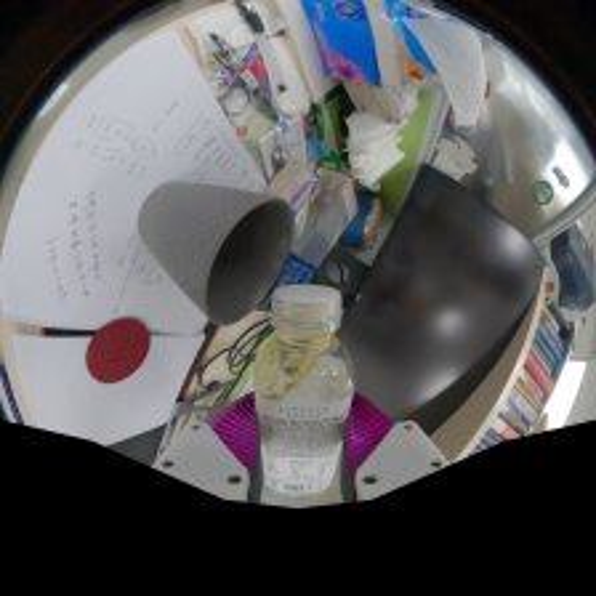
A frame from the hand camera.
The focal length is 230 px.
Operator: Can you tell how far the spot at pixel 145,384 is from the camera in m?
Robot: 0.237
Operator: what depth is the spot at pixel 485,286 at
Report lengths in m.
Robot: 0.306
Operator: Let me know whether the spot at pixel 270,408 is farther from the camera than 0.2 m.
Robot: No
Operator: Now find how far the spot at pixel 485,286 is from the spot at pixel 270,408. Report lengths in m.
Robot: 0.402
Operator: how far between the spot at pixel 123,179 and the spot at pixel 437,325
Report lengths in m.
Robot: 0.462
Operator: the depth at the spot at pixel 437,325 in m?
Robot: 0.357
